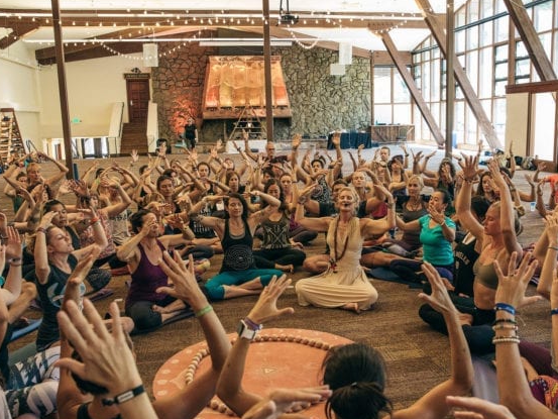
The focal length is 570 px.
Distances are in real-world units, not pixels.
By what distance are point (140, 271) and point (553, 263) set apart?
123 inches

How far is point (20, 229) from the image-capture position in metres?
4.76

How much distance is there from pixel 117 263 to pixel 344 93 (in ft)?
60.7

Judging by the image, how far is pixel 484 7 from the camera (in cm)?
1852

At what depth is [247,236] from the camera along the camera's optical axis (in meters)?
5.35

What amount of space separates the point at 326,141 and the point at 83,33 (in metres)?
9.67

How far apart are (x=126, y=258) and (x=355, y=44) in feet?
66.5

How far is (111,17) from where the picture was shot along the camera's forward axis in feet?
54.5

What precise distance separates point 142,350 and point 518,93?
45.1ft

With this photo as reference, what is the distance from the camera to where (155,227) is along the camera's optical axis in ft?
14.4

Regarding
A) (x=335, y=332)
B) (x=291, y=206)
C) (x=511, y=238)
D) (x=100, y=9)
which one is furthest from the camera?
(x=100, y=9)

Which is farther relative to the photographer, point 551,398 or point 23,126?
point 23,126

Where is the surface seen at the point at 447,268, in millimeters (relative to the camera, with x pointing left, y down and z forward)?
(-1528, 531, 5080)

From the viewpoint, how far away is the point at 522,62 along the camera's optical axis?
54.8 feet

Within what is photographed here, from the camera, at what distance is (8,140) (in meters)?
17.7

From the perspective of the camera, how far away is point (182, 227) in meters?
4.71

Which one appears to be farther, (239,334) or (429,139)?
(429,139)

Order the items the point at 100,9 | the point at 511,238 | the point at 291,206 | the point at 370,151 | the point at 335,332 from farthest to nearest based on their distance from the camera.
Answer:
1. the point at 370,151
2. the point at 100,9
3. the point at 291,206
4. the point at 335,332
5. the point at 511,238

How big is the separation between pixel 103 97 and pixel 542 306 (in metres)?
20.9

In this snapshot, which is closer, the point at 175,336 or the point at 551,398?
the point at 551,398

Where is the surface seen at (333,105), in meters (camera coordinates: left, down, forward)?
(-2.25, -4.26, 23.36)

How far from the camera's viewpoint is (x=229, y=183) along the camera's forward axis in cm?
659

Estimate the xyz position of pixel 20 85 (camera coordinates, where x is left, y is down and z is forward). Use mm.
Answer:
(9036, -4345, 20567)
